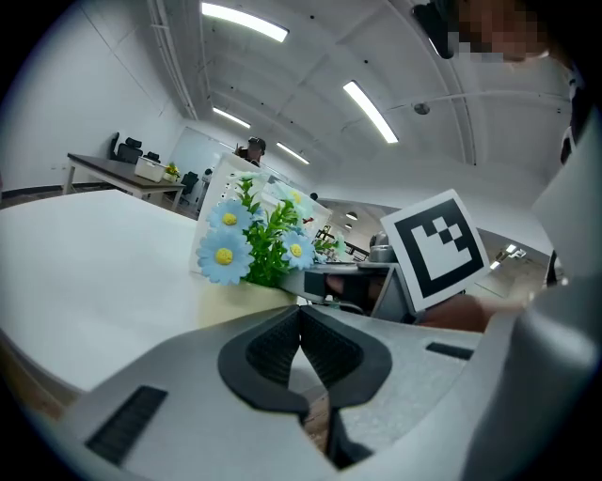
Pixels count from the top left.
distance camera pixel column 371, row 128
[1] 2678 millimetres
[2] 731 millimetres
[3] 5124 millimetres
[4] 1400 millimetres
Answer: [1] 2678 millimetres
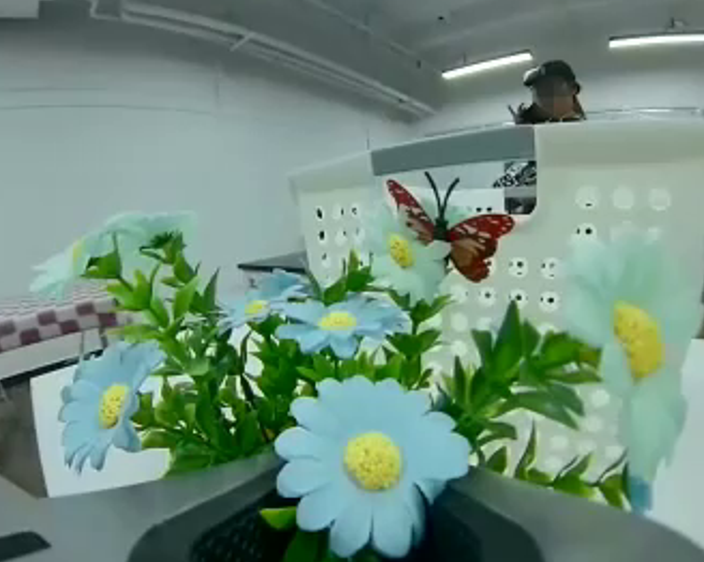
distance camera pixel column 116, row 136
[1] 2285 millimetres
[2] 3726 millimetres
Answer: [1] 2285 millimetres
